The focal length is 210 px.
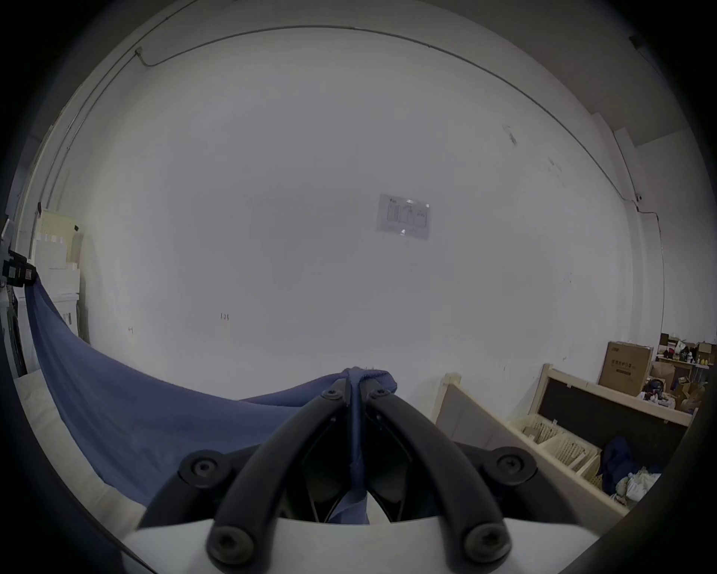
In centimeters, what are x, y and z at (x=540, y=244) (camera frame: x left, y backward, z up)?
(-104.3, -91.3, 25.0)

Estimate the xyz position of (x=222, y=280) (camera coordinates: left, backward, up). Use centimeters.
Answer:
(54.3, -73.6, 3.0)

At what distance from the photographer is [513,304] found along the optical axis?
888 mm

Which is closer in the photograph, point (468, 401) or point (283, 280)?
point (468, 401)

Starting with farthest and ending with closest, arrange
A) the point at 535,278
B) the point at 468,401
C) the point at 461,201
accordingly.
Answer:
the point at 535,278, the point at 461,201, the point at 468,401

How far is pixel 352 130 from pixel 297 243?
578mm

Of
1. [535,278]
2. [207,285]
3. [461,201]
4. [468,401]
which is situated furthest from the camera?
[535,278]

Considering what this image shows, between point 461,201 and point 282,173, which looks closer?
point 282,173

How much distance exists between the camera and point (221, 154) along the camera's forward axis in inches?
28.54

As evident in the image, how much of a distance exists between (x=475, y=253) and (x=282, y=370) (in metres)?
0.959

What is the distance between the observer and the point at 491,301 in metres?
0.871

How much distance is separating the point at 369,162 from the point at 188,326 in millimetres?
1045

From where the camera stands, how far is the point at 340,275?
2.594 feet

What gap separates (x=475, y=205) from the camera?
85.9cm

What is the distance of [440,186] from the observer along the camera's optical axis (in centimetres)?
83.8

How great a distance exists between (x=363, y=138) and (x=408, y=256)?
0.573 meters

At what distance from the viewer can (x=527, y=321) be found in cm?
90.2

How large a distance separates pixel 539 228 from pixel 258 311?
4.982 feet

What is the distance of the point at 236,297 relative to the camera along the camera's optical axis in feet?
2.440

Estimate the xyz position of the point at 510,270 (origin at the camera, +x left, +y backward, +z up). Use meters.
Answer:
(-0.755, -0.884, 0.086)

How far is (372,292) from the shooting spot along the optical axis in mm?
805

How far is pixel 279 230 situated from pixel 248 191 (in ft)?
0.762
